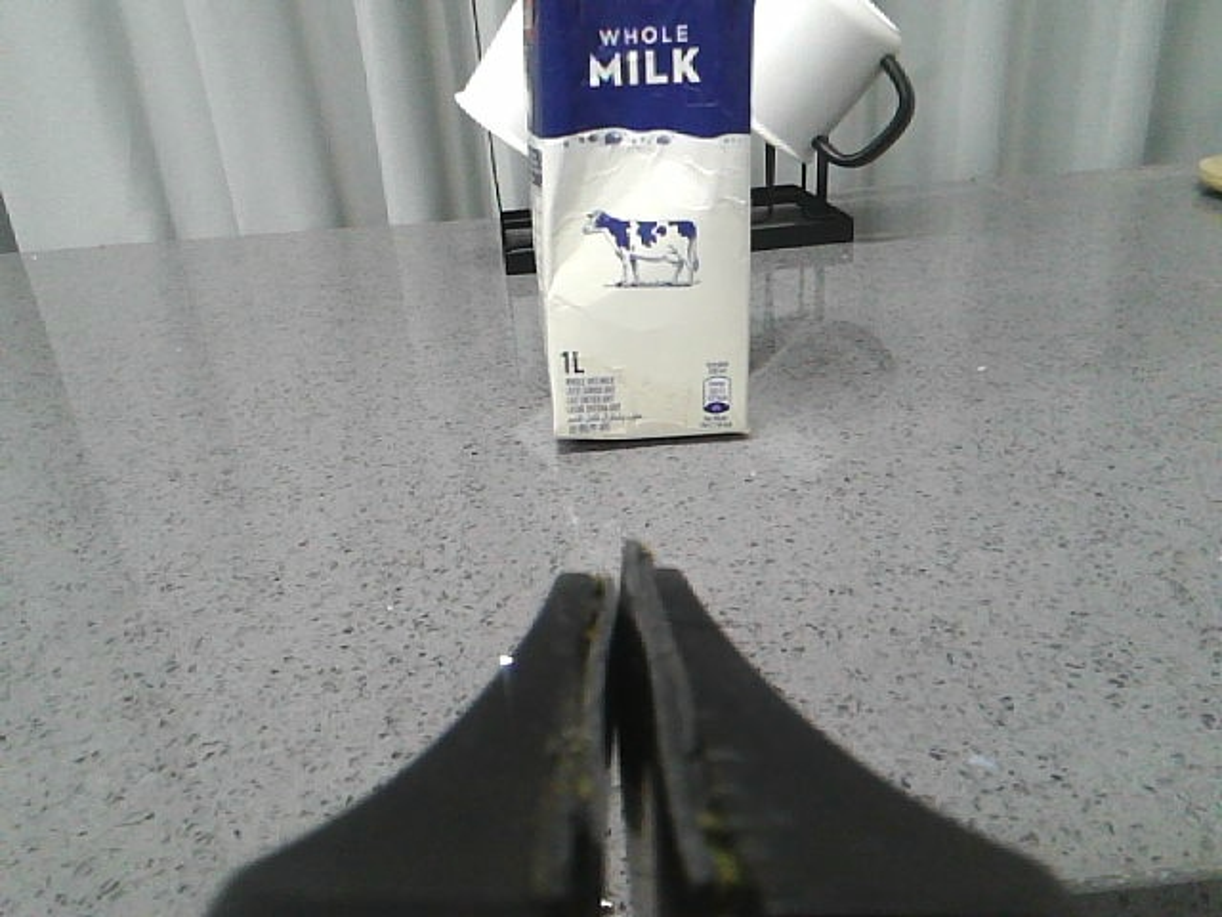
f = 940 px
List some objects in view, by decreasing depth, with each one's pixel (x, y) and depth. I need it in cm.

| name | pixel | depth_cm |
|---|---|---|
| white mug | [814, 60] | 52.9 |
| white mug | [495, 96] | 52.2 |
| milk carton | [640, 123] | 30.4 |

